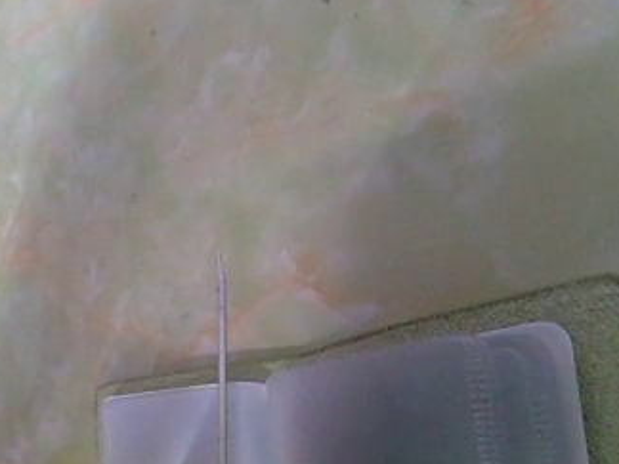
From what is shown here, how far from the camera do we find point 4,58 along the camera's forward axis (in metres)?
0.288

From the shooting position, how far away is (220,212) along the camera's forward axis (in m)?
0.186

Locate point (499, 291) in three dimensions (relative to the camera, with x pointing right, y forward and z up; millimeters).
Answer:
(32, 133, -11)

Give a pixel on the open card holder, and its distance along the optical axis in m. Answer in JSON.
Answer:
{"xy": [434, 463], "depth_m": 0.135}

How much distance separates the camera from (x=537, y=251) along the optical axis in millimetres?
130

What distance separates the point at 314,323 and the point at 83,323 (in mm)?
95

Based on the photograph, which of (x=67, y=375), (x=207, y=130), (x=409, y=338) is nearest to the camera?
(x=409, y=338)

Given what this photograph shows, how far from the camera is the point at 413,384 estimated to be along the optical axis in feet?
0.462

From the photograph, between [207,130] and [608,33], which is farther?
[207,130]

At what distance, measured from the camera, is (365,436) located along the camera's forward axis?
0.145 metres

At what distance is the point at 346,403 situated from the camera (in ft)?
0.490

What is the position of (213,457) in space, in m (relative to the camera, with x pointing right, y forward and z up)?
(-0.023, 0.174, -0.054)

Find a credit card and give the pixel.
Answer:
(222, 396)

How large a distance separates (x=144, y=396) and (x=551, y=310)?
114 mm

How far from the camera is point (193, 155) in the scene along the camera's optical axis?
197mm

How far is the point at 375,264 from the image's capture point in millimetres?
151

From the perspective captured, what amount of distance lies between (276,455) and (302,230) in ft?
0.164

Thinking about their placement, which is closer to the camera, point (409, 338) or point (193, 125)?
point (409, 338)

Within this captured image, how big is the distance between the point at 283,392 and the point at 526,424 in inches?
2.14
